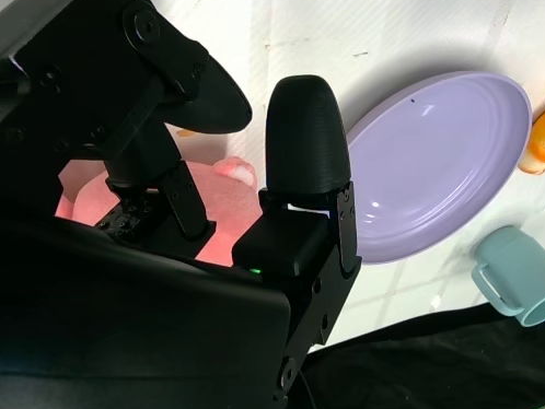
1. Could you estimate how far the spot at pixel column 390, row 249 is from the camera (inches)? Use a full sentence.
The range from the camera to the spot at pixel column 390, row 249 is 16 inches.
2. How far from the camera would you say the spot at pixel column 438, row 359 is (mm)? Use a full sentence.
The distance between the lens and the spot at pixel column 438, row 359 is 891 millimetres.
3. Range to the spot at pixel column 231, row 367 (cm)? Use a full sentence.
The spot at pixel column 231, row 367 sits 8 centimetres from the camera.
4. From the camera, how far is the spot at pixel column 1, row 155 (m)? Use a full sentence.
The spot at pixel column 1, row 155 is at a depth of 0.06 metres.
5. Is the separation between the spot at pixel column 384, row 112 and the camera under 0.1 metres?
Nope
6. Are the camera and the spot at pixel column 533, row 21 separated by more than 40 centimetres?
Nope
